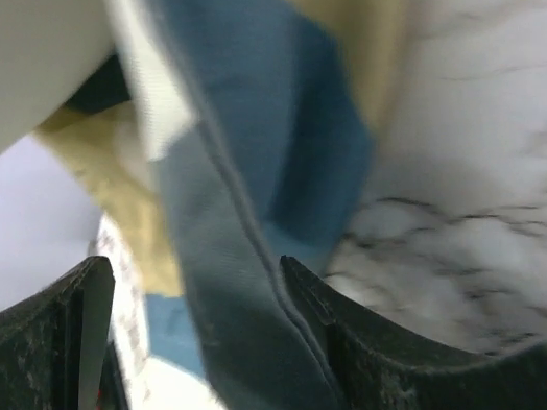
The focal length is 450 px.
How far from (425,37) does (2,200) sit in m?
0.747

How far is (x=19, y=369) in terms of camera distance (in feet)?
0.229

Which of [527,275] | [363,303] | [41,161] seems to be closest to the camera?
[527,275]

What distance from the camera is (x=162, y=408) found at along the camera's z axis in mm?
378

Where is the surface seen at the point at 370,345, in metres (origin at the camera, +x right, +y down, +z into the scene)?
(0.016, 0.023, 0.078)

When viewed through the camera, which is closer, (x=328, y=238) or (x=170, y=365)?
(x=328, y=238)

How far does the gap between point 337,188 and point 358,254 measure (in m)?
0.029

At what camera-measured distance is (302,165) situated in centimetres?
19.5

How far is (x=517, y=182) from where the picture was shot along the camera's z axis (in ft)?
0.463

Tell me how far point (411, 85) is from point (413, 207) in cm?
4.7

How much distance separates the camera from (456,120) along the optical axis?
0.529ft

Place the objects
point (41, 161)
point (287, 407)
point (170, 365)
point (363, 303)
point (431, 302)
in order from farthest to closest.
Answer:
point (41, 161) → point (170, 365) → point (363, 303) → point (431, 302) → point (287, 407)

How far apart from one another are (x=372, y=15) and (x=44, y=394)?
17.0cm

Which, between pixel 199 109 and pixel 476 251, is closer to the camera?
pixel 199 109

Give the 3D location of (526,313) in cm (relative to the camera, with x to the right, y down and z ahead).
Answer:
(6.9, 3.0, 13.4)

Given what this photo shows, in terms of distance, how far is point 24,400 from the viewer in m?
0.072

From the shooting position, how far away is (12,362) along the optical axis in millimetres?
68

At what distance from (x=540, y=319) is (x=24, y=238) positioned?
2.659ft

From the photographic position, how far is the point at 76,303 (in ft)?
0.332

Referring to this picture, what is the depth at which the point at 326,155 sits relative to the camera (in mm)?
194

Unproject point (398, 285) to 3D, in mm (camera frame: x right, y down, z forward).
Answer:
(45, 30, 175)

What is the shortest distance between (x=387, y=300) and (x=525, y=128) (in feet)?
0.245

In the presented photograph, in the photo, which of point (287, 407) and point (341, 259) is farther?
point (341, 259)
